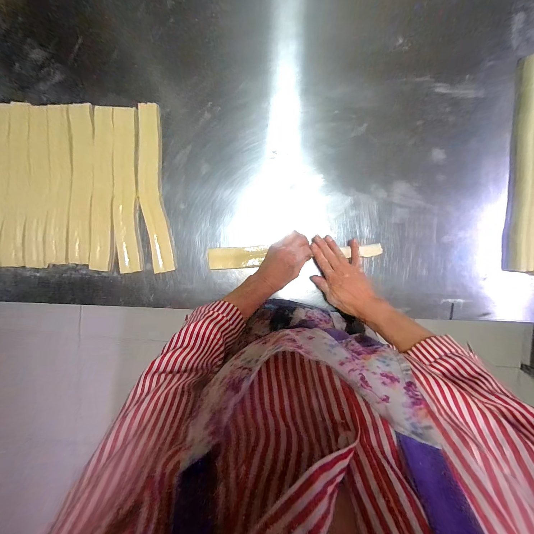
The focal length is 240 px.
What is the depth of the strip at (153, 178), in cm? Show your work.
Endpoints: (143, 103), (160, 273)
Physical size ≈ 35.3 cm
Size in the image = √((160 - 143)² + (273 - 103)²) = 171 px
Distance from the camera = focal length × physical size / size in the image = 240 × 35.3 / 171 = 49.5 cm
